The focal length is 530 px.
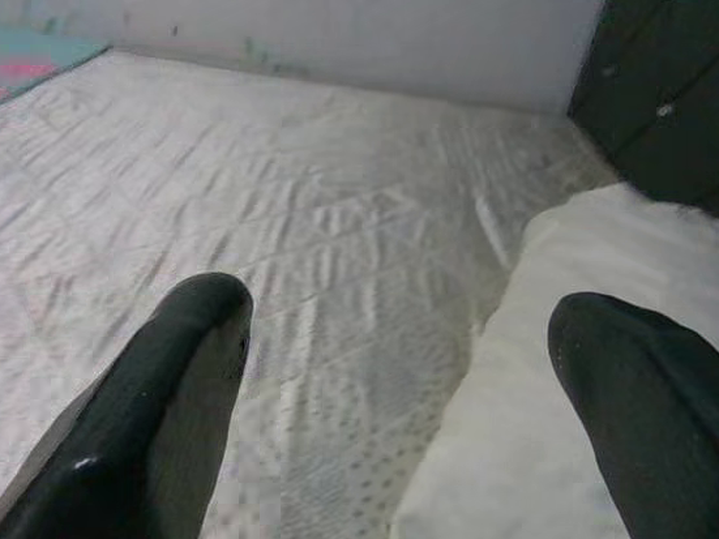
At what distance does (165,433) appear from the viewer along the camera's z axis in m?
0.065

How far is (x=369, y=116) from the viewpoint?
119.0 cm

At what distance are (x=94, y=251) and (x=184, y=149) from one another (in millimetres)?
326

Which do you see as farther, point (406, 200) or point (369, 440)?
point (406, 200)

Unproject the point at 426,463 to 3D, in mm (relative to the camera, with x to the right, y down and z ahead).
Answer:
(56, 161, 436)

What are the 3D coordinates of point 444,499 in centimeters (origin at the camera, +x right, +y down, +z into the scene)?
(6.6, 17.7, 40.5)

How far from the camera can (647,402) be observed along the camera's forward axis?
0.073m

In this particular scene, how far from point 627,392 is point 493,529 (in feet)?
1.185

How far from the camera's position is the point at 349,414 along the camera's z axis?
0.528 metres

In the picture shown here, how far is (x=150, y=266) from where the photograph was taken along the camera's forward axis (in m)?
0.675

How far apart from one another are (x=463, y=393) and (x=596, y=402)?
1.302 feet

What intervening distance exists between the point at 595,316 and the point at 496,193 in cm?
90.7

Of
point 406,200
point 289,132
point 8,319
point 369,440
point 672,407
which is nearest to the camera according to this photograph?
point 672,407

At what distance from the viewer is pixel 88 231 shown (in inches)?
28.25

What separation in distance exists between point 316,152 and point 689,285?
68.8 centimetres

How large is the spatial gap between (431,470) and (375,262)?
367 mm

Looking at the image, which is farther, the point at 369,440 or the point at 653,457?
the point at 369,440

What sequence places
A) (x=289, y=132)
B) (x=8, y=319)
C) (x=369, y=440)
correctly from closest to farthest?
(x=369, y=440) → (x=8, y=319) → (x=289, y=132)

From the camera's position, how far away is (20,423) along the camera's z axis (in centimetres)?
47.6

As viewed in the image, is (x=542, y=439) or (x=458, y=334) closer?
(x=542, y=439)

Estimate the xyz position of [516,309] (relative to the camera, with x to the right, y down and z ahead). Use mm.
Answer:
(159, 41, 533)

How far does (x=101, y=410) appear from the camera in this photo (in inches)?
2.47

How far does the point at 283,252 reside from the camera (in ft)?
2.415
